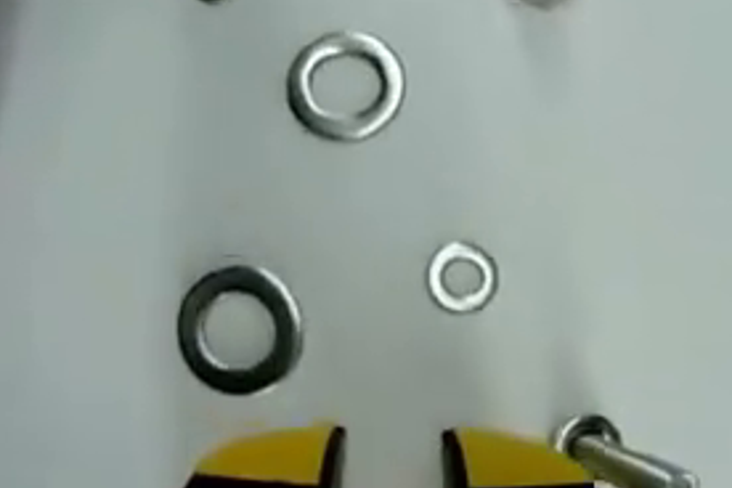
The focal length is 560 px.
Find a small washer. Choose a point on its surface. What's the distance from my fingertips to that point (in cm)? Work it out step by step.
Where the fingertips would meet: at (388, 441), depth ≈ 12.5 cm
Small washer: at (470, 303), depth ≈ 15.0 cm
Forward = object depth − fingertip depth = 15.0 − 12.5 = 2.5 cm
Right of the fingertips ≈ 2.3 cm
Down from the fingertips ≈ -2.9 cm
Straight-line distance = √(forward² + right² + down²) = √(2.5² + 2.3² + (-2.9)²) = 4.5 cm
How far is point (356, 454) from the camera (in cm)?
13.9
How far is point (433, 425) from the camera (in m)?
0.141
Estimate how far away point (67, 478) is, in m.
0.137
